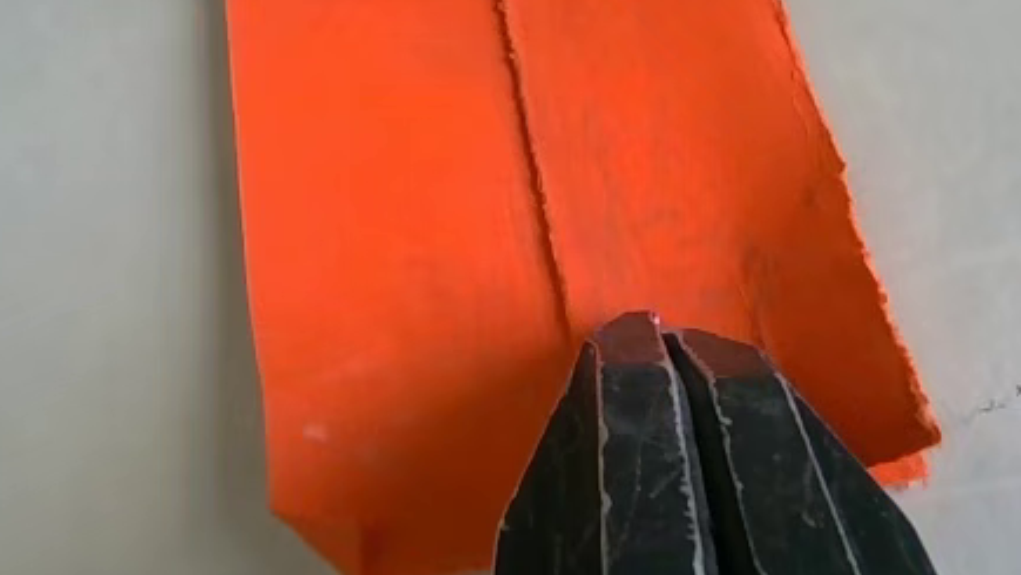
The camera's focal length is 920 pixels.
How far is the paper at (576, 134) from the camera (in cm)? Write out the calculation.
Physical size ≈ 7.3 cm
Opposite edges: (246, 249), (796, 59)
Size in pixels = √((796 − 246)² + (249 − 59)²) = 582 px
Distance = focal length × physical size ÷ size in pixels = 920 × 7.3 ÷ 582 = 11.5 cm
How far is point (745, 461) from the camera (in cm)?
6.9
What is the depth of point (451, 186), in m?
0.11
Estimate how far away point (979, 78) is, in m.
0.12
